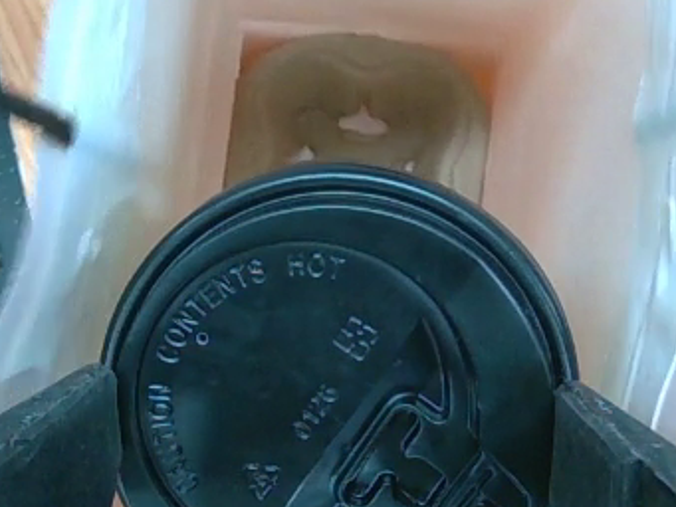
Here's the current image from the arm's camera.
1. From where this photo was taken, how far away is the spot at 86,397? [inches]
5.2 inches
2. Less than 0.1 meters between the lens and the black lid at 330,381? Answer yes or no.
No
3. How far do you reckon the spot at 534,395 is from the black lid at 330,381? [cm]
3.4 centimeters
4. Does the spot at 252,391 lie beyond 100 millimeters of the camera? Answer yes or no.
Yes
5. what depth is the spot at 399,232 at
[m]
0.140 meters
